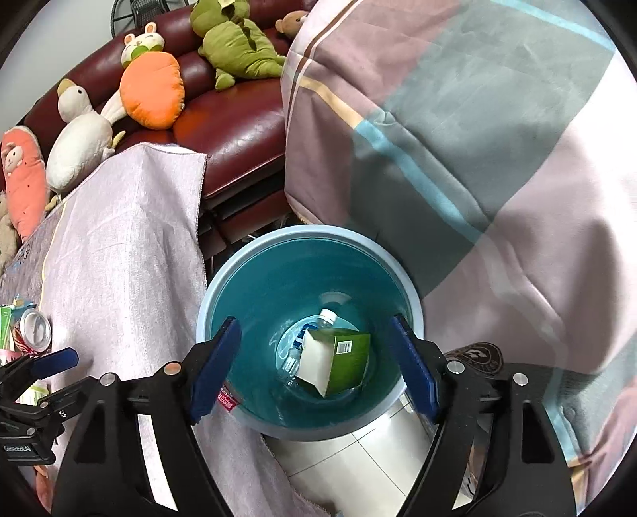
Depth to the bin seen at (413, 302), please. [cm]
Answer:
Approx. 22.6 cm
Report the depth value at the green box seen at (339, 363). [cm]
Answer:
Approx. 31.6 cm
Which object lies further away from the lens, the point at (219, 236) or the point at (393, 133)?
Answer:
The point at (219, 236)
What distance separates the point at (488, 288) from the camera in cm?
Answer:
Approx. 12.6 cm
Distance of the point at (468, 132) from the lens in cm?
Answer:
Approx. 11.9 cm
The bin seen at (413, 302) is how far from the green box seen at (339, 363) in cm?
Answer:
Approx. 15.2 cm
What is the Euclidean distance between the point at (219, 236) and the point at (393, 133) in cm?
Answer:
Approx. 56.5 cm
